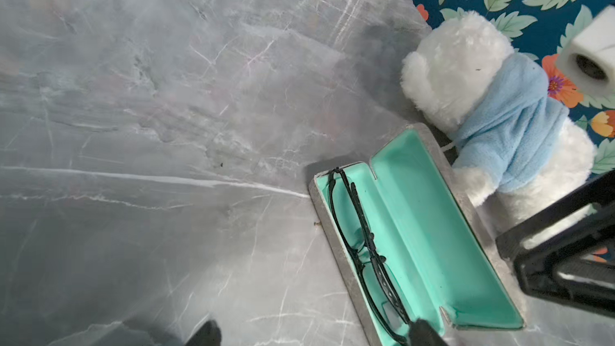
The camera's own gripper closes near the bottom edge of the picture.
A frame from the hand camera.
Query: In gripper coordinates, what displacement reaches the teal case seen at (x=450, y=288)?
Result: right 10.8 cm, down 10.0 cm, forward 10.9 cm
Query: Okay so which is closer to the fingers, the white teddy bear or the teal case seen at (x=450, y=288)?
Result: teal case
